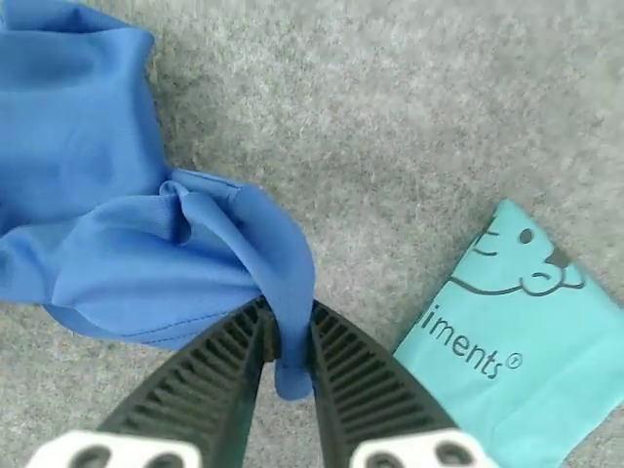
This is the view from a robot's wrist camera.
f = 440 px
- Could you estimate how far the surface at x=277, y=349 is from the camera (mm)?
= 125
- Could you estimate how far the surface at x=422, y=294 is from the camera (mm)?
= 296
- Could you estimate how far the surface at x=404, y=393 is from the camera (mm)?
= 92
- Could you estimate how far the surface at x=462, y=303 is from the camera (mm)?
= 282
